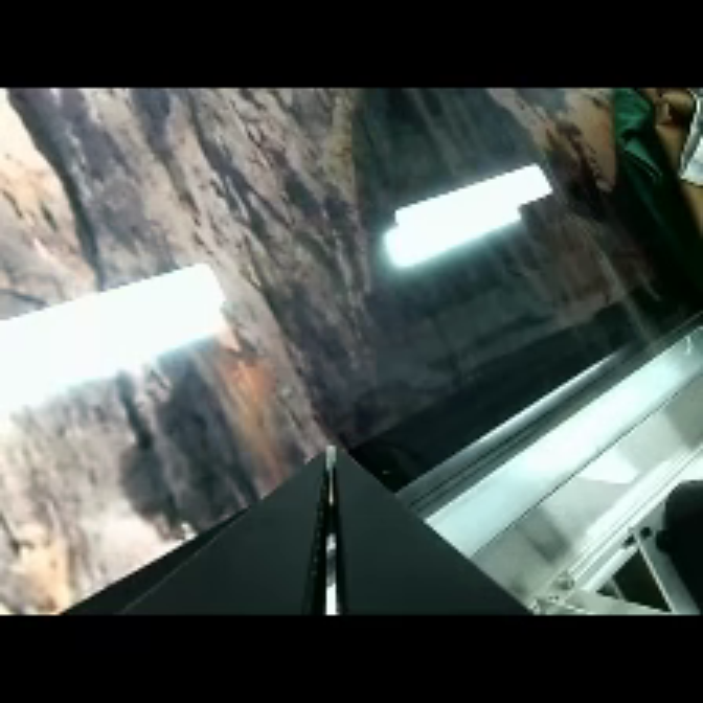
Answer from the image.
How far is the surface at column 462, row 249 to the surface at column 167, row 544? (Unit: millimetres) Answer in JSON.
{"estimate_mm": 339}
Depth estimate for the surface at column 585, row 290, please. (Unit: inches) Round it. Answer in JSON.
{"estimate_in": 27}
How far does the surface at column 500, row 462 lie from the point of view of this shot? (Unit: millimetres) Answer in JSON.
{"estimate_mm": 575}
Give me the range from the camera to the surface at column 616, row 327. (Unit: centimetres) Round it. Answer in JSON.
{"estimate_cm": 70}
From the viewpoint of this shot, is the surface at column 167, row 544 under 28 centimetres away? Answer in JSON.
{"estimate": false}
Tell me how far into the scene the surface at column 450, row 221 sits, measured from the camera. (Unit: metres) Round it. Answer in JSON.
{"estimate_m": 0.61}
